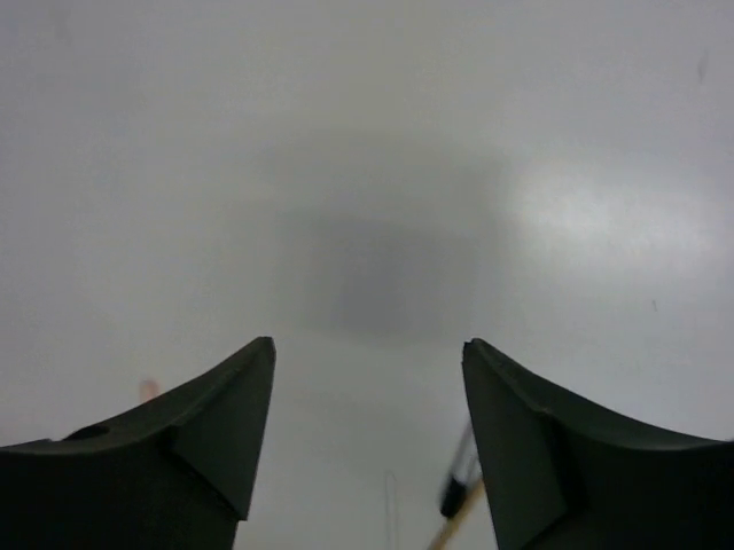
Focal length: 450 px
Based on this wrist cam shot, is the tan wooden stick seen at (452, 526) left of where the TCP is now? no
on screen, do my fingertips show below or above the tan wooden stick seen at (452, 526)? above
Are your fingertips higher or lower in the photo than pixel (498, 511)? higher
